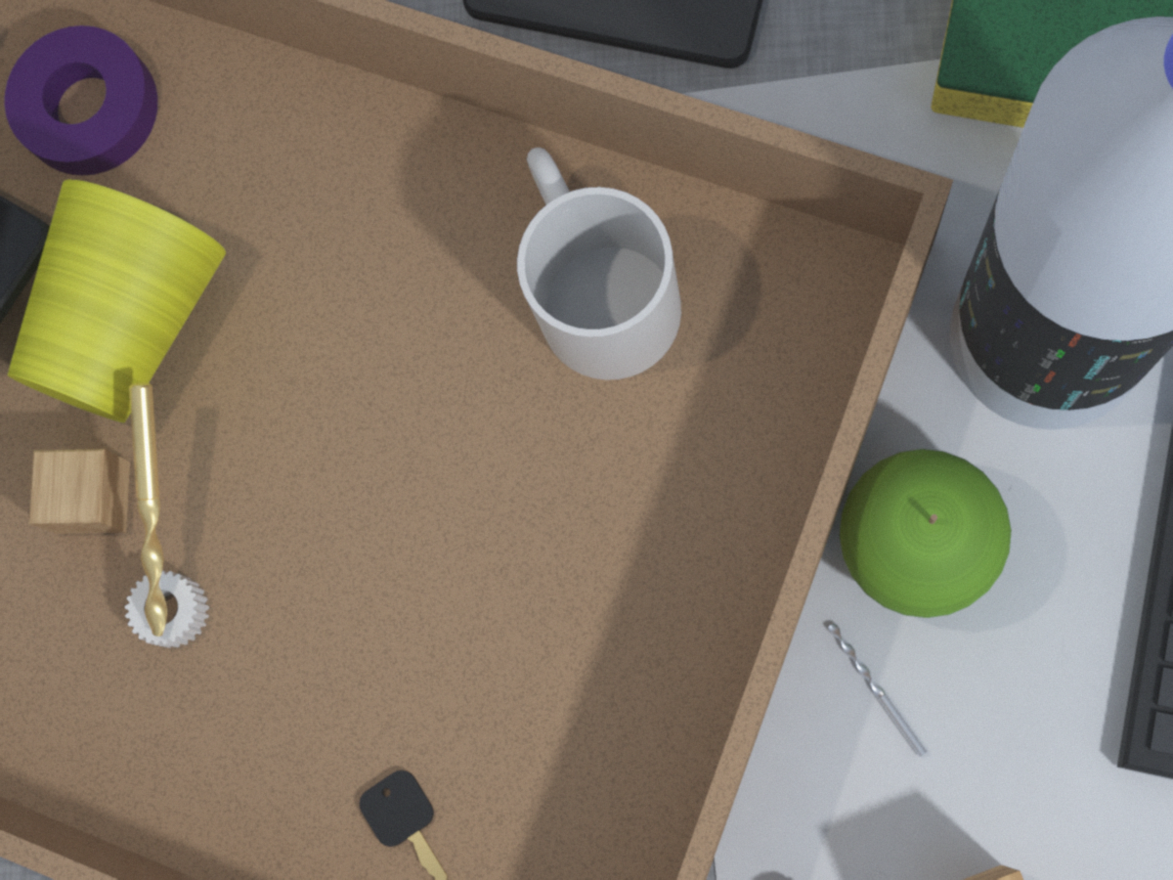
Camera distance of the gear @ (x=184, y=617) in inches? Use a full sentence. Looking through the camera, the gear @ (x=184, y=617) is about 30.0 in away.
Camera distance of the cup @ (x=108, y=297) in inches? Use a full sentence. Looking through the camera, the cup @ (x=108, y=297) is about 29.1 in away.
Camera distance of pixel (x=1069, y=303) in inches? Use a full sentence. Looking through the camera, pixel (x=1069, y=303) is about 23.1 in away.
